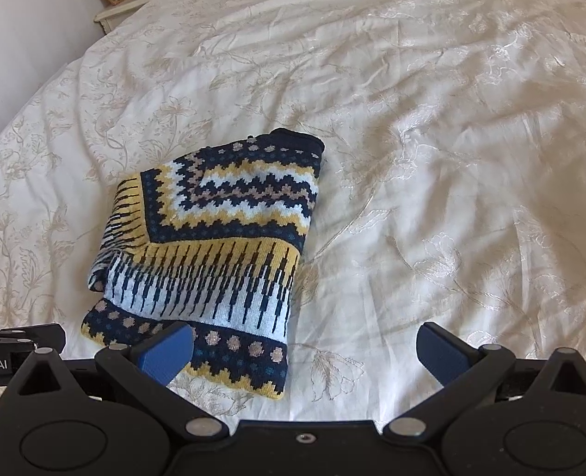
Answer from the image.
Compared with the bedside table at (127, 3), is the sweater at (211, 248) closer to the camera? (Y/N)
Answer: Y
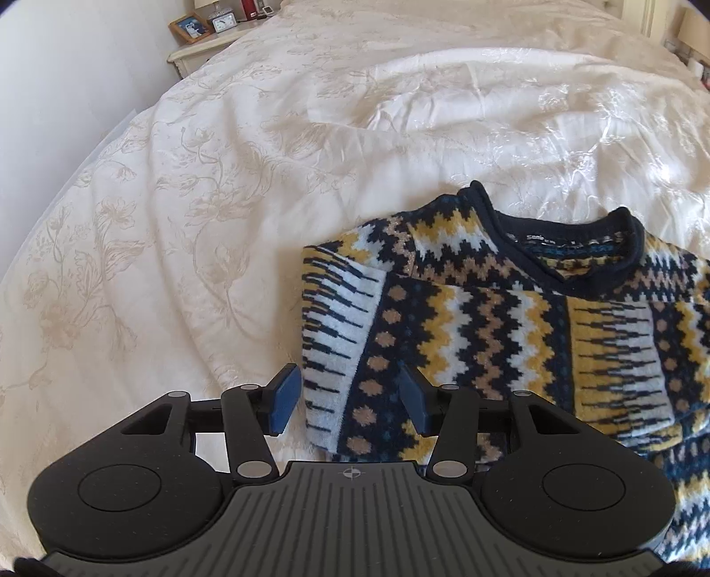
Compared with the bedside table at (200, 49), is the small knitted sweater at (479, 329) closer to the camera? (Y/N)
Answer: Y
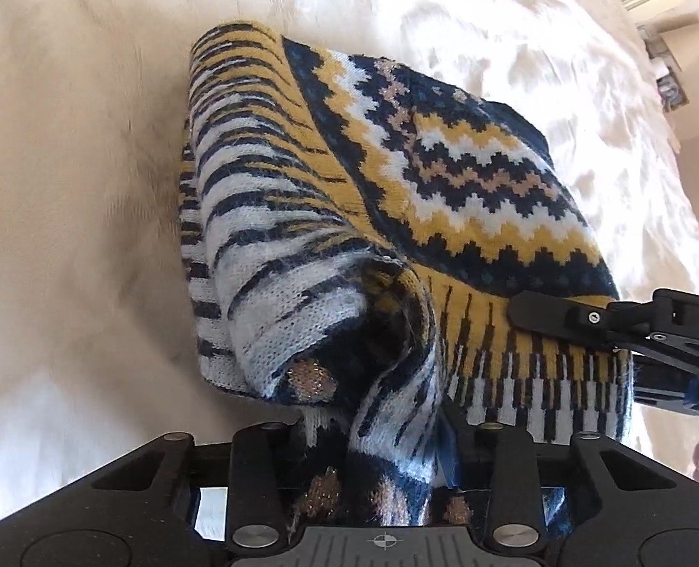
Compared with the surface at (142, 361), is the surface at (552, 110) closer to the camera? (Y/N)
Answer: N
